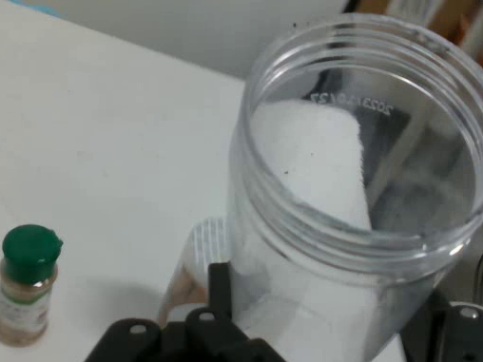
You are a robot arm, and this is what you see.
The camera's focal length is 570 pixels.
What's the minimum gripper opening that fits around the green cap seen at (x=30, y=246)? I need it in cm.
approx. 3.5cm
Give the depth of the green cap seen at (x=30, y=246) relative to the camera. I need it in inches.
approx. 15.0in
